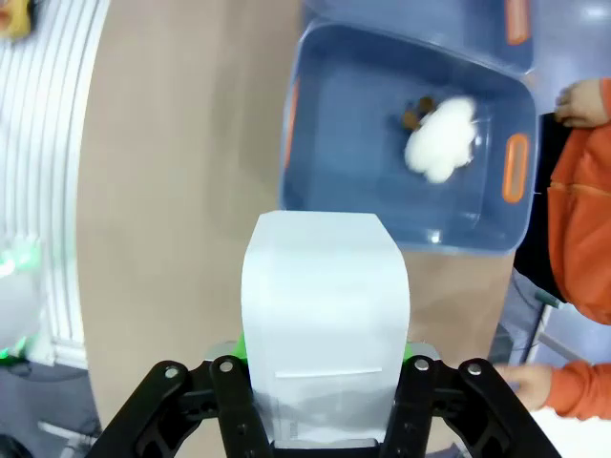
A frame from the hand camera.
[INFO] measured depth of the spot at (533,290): 155.9 cm.
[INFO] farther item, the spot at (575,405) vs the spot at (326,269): The spot at (575,405).
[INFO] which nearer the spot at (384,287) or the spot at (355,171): The spot at (384,287).
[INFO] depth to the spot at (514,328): 157.5 cm.
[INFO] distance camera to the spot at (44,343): 49.4 cm.
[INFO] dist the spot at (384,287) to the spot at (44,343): 67.6 cm.
